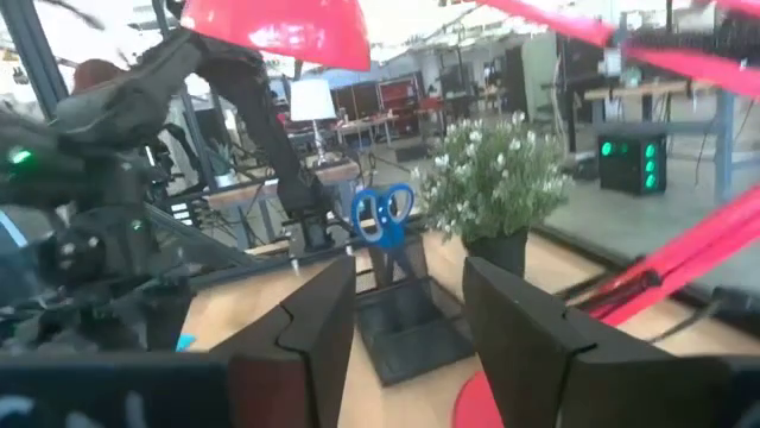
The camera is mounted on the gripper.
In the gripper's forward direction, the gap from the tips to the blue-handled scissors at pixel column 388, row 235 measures 32 cm.
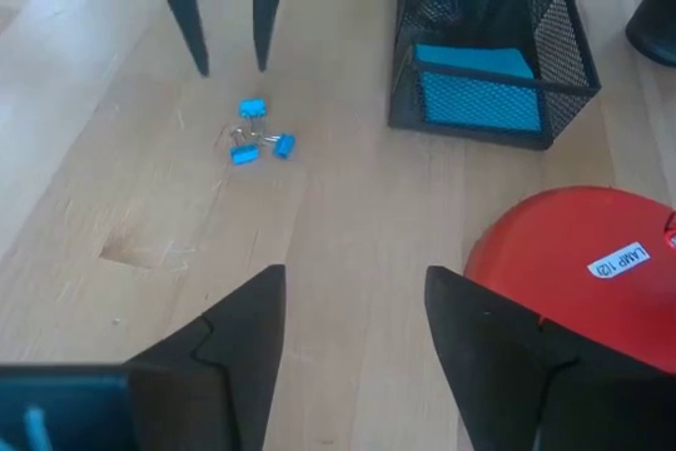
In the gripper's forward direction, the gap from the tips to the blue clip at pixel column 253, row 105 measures 17 cm.
